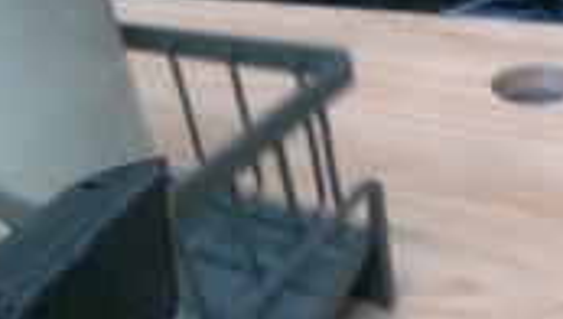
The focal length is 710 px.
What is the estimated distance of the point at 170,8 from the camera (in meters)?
0.610

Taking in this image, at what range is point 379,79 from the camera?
0.422 metres

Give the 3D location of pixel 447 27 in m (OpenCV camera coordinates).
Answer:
(0.114, -0.090, 0.472)

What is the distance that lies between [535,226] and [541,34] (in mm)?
202

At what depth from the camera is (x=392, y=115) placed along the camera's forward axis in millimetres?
380

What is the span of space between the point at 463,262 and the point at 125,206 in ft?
0.687

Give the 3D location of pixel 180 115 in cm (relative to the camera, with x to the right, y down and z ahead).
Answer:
(-5.7, -2.6, 43.1)

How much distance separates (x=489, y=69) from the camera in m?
0.407

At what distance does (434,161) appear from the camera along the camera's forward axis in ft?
1.095

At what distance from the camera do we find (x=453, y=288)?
0.846 feet

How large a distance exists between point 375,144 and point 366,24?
17.0cm

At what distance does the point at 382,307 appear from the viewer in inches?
10.08

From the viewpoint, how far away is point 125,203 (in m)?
0.081

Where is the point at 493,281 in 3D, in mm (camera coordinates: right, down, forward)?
(80, 46, 257)

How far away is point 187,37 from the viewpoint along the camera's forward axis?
250mm
